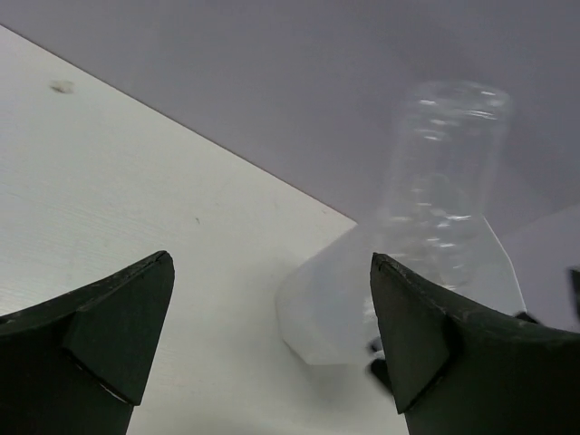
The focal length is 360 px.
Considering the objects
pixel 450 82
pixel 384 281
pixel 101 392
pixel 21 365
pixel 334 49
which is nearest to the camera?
pixel 21 365

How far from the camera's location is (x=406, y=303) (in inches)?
4.13

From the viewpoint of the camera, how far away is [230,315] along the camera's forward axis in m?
0.506

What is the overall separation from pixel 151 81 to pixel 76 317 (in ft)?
1.779

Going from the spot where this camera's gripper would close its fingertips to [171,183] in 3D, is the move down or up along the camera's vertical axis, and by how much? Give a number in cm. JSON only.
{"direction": "up", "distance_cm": 7.4}

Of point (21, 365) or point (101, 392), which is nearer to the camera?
point (21, 365)

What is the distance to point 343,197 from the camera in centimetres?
74.6

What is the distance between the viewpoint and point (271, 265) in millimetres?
597

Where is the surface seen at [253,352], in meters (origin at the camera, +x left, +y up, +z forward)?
(0.042, -0.186, 0.504)

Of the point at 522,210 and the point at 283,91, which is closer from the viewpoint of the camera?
the point at 283,91

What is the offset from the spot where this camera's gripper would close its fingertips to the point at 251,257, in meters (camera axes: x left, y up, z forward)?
(0.046, -0.043, 0.427)

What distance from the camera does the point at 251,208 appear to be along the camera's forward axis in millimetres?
625

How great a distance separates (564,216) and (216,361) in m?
0.758

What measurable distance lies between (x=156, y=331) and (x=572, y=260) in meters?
0.842

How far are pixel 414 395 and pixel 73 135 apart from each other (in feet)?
1.715

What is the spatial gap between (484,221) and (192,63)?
0.475 m

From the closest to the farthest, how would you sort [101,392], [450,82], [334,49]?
[101,392] < [334,49] < [450,82]

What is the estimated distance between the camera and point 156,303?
131 millimetres

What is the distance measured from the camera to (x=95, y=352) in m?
0.090

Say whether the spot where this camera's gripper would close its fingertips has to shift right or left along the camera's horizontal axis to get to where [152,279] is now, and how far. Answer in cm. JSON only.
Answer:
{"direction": "left", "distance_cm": 4.1}

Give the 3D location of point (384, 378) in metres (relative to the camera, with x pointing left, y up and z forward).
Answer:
(-0.071, -0.110, 0.246)

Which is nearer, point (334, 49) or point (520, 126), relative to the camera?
point (334, 49)

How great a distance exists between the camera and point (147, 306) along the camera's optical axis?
122 mm

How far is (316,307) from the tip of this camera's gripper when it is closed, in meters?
0.346

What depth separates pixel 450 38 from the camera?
0.473 meters

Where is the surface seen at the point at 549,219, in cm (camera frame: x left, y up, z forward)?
(-57.6, 0.3, 76.1)

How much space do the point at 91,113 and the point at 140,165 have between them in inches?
3.92
